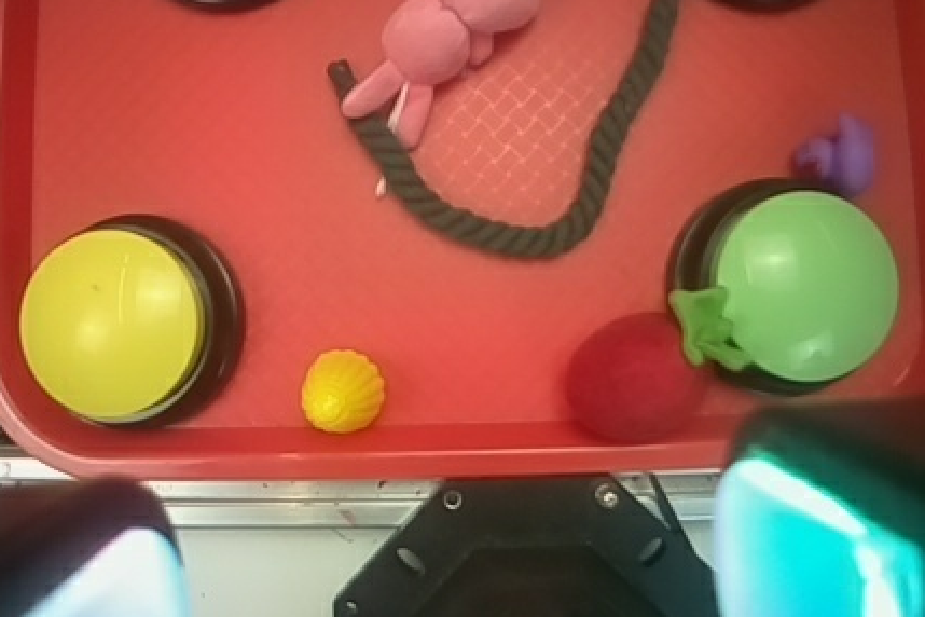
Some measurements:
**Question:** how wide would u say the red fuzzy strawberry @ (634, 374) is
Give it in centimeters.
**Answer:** About 4.7 cm across.

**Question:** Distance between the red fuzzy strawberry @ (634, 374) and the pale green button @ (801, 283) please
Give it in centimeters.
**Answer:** Approximately 6.9 cm.

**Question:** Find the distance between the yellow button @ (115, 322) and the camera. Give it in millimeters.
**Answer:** The depth is 254 mm.

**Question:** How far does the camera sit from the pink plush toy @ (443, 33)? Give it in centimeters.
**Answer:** That's 26.9 cm.

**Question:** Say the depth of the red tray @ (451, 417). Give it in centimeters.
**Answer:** Its depth is about 28.5 cm.

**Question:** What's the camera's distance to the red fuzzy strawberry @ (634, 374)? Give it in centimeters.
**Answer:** It's 25.4 cm away.

